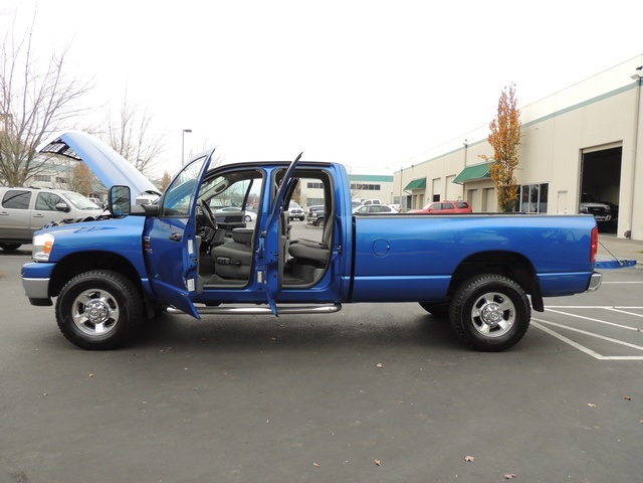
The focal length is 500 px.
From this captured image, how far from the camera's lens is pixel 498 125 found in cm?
3050

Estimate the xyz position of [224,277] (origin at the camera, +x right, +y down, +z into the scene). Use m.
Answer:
(-1.06, 0.39, 5.48)

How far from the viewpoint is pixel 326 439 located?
11.0 ft

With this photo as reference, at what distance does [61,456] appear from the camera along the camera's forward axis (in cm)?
308

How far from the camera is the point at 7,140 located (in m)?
17.8

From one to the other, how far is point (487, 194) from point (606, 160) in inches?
302

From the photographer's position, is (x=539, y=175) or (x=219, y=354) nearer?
(x=219, y=354)

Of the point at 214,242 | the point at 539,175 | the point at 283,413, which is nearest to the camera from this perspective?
the point at 283,413

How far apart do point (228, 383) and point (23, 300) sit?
5207 mm

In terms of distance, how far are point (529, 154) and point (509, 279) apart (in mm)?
26268

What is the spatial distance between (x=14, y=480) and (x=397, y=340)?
3.94m

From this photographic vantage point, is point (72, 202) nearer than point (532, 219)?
No

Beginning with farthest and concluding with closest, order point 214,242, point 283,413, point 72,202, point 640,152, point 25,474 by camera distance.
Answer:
1. point 640,152
2. point 72,202
3. point 214,242
4. point 283,413
5. point 25,474

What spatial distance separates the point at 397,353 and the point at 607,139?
68.6ft

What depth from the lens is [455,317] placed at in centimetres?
523

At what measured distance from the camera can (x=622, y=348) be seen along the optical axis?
5484 mm

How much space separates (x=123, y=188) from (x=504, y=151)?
92.5 ft

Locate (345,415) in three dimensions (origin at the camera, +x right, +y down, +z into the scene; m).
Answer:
(0.18, 1.29, 3.71)

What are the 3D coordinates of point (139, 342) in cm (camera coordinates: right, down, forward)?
(-202, 112, 552)

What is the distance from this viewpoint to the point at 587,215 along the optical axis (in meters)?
5.40

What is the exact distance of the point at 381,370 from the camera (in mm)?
4688

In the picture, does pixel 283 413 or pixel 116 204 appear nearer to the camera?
pixel 283 413

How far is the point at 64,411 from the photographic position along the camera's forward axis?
3719 millimetres
